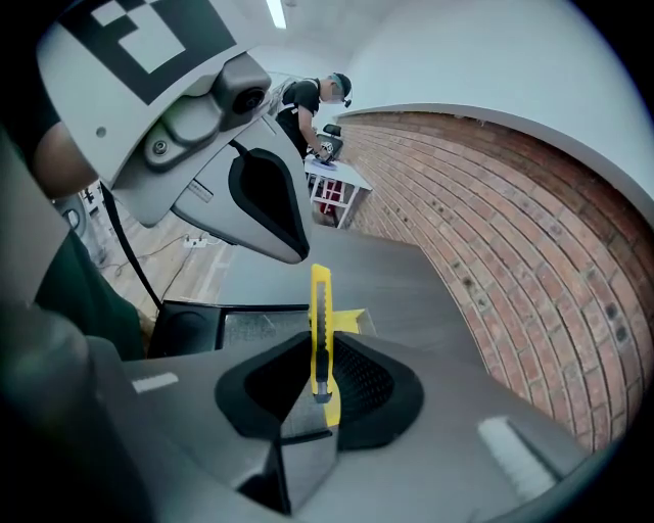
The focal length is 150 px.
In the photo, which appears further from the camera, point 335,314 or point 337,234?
point 337,234

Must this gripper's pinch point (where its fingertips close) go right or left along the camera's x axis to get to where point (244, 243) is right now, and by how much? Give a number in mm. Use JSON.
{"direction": "left", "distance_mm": 45}

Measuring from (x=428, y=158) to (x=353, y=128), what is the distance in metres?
1.68

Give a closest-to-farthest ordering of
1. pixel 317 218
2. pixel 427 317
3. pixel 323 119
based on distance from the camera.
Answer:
pixel 427 317 < pixel 317 218 < pixel 323 119

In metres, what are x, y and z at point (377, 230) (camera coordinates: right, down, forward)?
(0.373, -0.201, 1.096)

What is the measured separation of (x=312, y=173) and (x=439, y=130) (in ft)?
2.81

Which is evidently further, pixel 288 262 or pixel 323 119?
pixel 323 119

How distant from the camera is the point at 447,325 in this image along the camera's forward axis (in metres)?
0.41

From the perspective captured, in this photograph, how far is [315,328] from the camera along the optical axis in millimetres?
116

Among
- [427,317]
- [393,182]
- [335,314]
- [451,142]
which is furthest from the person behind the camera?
[393,182]

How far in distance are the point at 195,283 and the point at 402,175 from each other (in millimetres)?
1608

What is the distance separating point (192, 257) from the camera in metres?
1.03

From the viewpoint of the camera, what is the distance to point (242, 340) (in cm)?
19.8

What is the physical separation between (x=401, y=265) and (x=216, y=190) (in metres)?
0.60

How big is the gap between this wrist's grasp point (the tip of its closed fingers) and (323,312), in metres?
0.02

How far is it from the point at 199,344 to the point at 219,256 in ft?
3.98

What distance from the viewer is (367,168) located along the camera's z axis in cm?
132.4

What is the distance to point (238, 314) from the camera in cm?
22.3

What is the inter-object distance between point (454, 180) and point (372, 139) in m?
1.10

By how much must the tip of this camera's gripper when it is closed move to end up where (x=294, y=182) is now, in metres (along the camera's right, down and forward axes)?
(-0.018, -0.112, 0.007)

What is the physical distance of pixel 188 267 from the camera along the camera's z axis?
0.97 m

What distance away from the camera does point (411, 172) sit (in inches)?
31.53

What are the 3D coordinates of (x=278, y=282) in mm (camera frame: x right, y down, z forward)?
(-114, 59, 358)

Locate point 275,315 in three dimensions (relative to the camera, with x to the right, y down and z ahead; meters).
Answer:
(-0.085, 0.096, 0.244)

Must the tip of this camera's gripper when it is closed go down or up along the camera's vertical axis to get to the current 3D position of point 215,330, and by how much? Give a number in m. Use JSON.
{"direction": "down", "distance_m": 0.052}

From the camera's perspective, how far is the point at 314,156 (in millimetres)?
1422

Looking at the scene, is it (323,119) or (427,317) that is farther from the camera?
(323,119)
